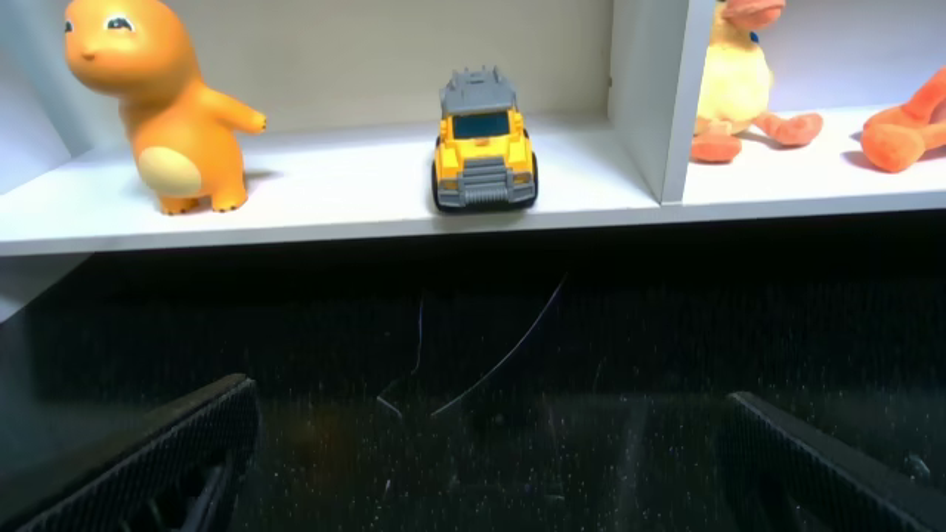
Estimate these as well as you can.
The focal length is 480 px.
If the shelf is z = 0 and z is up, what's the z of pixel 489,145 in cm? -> 4.3 cm.
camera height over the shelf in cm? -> 14.2 cm.
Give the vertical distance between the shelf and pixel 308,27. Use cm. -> 9.0 cm.
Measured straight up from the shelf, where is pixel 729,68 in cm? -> 5.2 cm.
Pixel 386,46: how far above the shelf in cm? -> 6.9 cm.
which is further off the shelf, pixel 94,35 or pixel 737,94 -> Pixel 94,35.
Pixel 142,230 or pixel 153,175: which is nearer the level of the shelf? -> Pixel 142,230.
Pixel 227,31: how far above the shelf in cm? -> 9.5 cm.
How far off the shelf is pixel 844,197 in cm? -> 0.0 cm.
